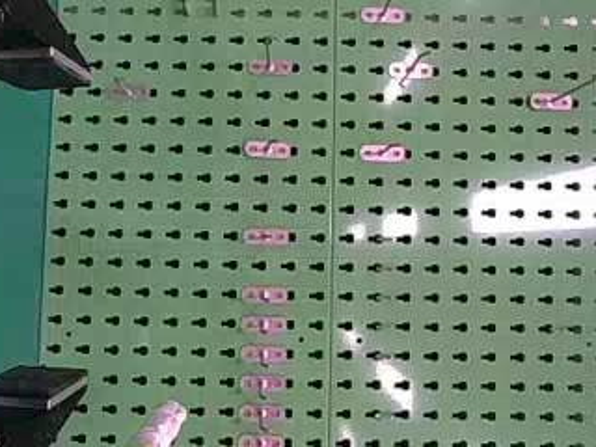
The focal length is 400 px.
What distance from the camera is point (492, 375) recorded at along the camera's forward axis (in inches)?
27.72

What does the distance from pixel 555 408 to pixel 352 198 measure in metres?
0.503

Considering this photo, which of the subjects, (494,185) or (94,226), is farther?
(494,185)

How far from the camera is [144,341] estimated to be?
67.3 cm

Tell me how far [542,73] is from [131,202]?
30.35 inches

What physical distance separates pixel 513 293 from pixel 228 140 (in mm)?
564

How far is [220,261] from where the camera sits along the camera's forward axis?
27.10 inches

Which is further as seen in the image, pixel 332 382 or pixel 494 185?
pixel 494 185

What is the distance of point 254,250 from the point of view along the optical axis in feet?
2.273

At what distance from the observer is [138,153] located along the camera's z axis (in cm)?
69.1

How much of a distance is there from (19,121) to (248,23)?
1.355ft

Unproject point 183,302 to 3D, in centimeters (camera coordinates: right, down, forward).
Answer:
(-19.8, 13.6, 68.1)

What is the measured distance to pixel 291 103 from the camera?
27.98 inches

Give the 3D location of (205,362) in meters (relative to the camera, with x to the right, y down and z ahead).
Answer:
(-0.158, 0.237, 0.677)

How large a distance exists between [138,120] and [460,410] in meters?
0.753

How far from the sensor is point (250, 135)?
70.4cm

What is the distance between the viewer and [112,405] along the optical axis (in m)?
0.686

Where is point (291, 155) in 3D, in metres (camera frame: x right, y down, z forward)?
(-0.013, -0.124, 0.735)

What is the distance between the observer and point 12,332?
590 mm

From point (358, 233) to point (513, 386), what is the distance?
379 mm
